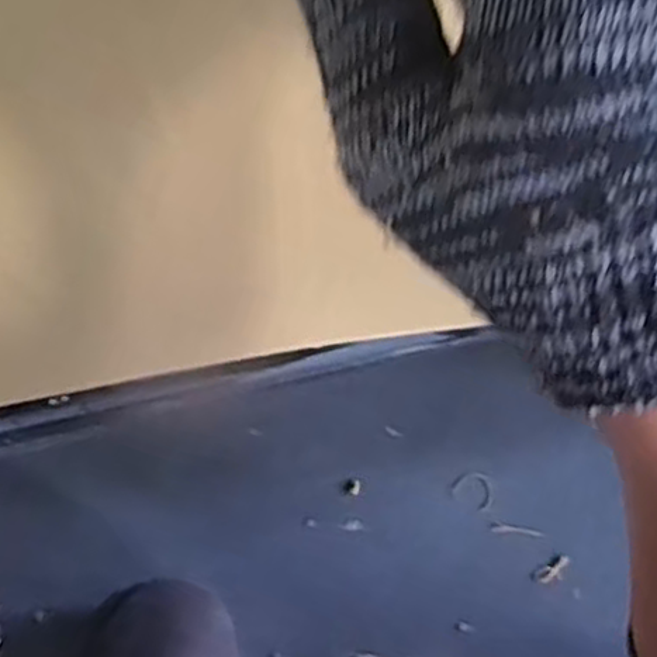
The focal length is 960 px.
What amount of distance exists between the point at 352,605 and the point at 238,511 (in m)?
0.15

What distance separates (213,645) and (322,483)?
0.21 m

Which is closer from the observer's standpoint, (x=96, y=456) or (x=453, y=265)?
(x=453, y=265)

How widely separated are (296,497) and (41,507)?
25.7cm

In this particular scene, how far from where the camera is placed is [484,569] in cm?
93.6

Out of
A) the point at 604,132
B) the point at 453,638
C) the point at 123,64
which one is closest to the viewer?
the point at 604,132

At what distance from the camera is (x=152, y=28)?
10.04 inches

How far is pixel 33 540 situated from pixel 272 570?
245 mm

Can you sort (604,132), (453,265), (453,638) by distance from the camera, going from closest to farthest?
(604,132), (453,265), (453,638)

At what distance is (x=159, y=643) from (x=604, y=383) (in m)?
0.68

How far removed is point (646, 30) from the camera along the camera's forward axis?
156mm

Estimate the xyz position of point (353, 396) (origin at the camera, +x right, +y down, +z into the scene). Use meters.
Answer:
(0.028, 0.069, 0.995)

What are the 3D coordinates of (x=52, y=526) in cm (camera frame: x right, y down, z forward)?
(-27.5, 19.8, 99.4)

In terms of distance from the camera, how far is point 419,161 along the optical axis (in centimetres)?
17.5

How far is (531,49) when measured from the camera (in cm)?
15.5

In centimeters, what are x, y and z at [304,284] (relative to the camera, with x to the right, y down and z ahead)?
(-1.1, -2.1, 45.4)

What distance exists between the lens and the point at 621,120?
16.0 cm

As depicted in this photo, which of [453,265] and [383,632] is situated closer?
[453,265]

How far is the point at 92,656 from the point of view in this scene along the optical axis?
82.2 centimetres

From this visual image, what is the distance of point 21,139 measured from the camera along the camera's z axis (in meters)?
0.29

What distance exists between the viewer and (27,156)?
30.2 cm

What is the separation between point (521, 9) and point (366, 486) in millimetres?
849

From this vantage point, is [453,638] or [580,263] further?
[453,638]
